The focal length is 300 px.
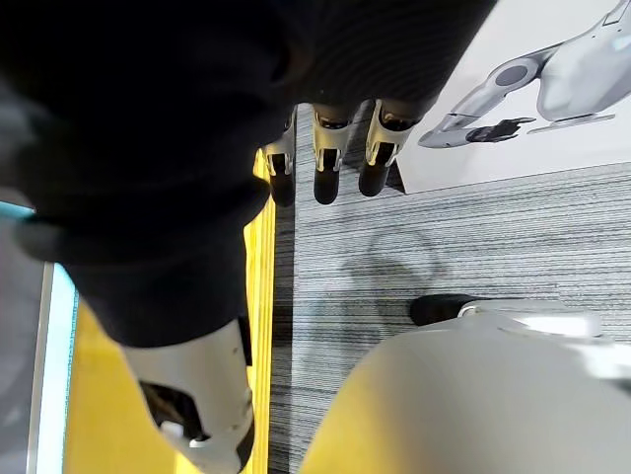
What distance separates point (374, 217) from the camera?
582 mm

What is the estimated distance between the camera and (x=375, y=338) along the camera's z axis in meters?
0.552

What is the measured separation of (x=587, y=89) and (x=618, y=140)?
0.155 m

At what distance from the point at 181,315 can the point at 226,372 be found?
2.1cm

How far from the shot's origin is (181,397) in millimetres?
68

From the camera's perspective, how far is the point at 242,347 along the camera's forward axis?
7.3cm

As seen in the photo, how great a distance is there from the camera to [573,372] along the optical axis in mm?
108

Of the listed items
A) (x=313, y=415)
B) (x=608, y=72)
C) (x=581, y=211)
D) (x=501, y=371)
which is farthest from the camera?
(x=313, y=415)

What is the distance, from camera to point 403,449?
0.075 metres

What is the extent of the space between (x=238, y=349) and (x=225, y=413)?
0.72 inches

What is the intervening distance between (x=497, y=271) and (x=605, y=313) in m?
0.146

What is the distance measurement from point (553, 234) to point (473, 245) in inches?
4.37

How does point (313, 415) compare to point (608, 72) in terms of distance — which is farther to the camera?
point (313, 415)

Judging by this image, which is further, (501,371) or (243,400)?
(501,371)

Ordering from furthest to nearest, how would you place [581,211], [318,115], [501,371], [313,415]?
[313,415] → [581,211] → [318,115] → [501,371]

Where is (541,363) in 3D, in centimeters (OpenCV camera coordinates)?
(8.9, 4.2, 10.9)

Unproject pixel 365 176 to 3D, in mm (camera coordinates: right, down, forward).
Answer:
(34, -42, 169)

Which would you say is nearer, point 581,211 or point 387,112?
point 387,112

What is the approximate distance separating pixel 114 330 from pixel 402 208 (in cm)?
55.6

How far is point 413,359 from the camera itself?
108 mm

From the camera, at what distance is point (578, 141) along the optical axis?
1.274 ft

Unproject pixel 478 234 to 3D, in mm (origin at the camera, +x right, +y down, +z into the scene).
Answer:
(294, -27, 498)

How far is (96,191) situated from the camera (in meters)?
0.042
